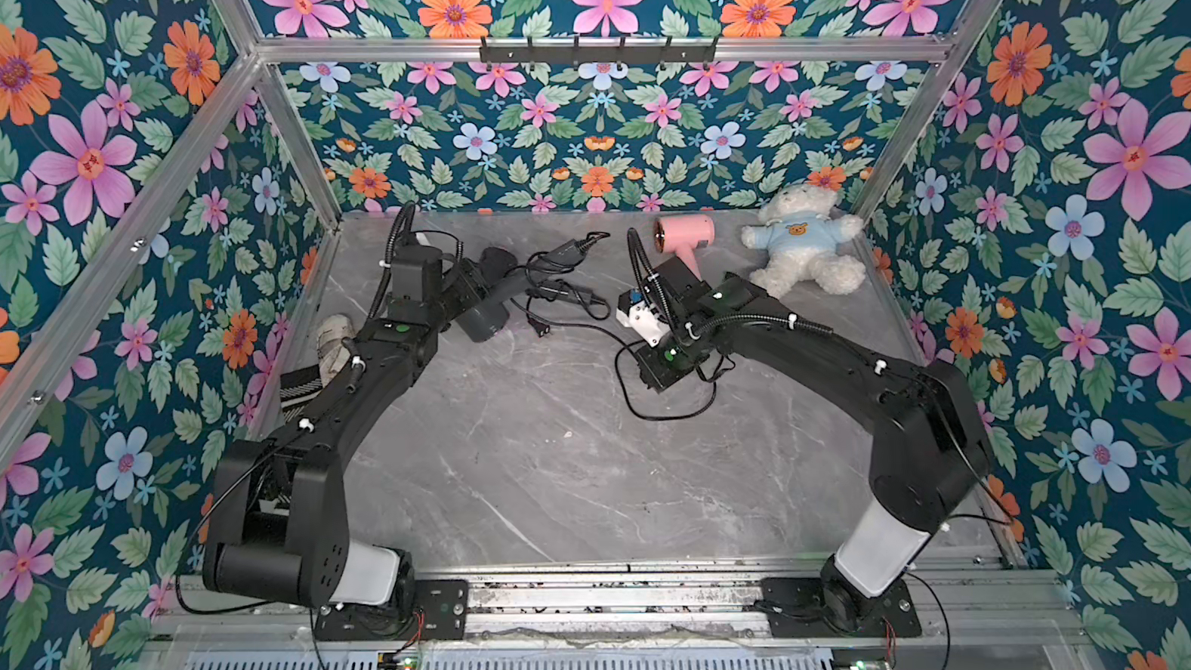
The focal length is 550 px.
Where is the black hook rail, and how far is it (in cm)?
(530, 54), 93.4 cm
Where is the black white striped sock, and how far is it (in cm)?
(295, 384), 96.2 cm
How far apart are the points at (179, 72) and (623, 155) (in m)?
0.762
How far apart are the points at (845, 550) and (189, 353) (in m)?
0.931
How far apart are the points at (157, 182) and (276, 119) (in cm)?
35.1
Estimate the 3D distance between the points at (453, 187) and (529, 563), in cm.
75.2
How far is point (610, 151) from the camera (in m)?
1.143
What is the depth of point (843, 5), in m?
0.912
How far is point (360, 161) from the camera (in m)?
1.149
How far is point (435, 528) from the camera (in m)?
0.824
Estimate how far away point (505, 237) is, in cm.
118.9
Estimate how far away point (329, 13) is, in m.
0.916
